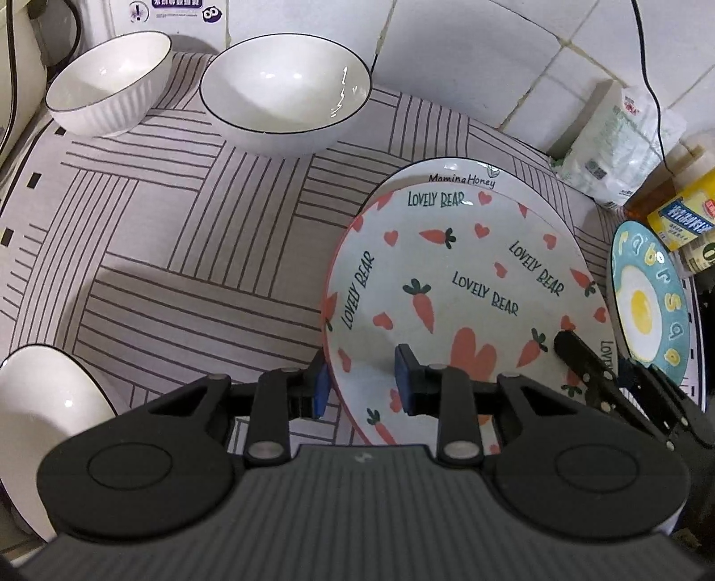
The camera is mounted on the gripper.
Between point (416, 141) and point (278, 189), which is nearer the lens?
Point (278, 189)
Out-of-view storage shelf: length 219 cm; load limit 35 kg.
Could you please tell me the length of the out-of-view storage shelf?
The out-of-view storage shelf is 219 cm long.
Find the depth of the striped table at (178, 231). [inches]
7.8 inches
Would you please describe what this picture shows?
A black gripper is positioned by printed white plates on a surface with a striped pattern, with white bowls, a smaller colourful plate and some packaging around them.
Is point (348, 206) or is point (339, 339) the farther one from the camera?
Point (348, 206)
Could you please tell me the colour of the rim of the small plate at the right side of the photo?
Light blue
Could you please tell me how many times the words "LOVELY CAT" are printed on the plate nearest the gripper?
The words printed on that plate are actually "LOVELY BEAR", not "LOVELY CAT".
